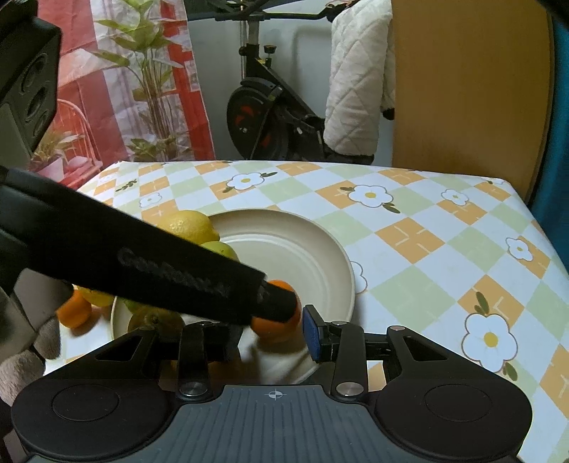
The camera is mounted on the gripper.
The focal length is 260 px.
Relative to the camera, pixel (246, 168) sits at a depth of 42.0 centimeters.
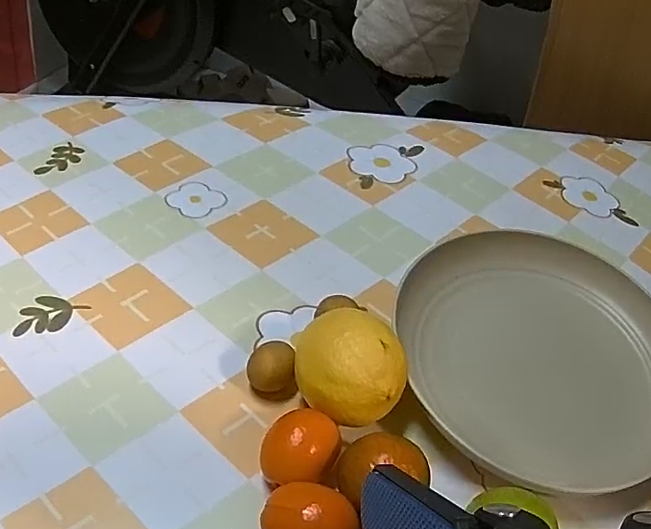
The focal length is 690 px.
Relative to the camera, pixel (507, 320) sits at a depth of 42.6 centimeters.
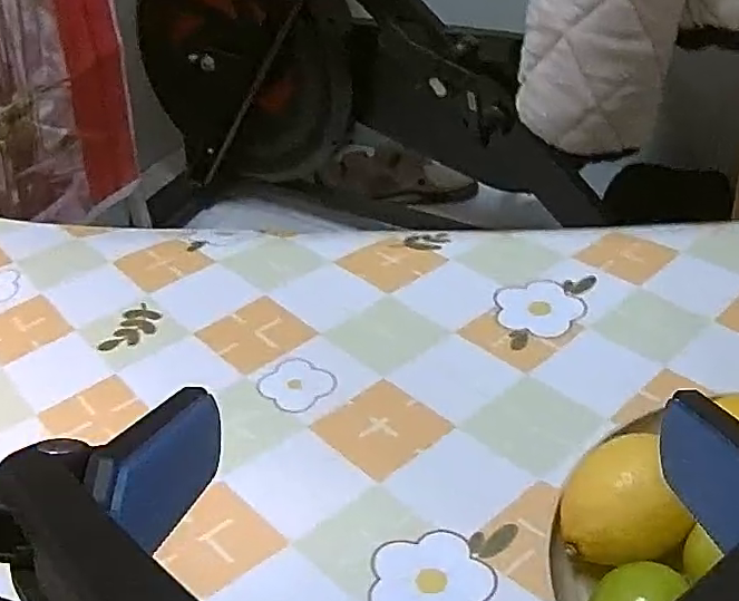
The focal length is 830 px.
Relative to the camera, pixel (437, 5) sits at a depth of 144.8 centimeters.
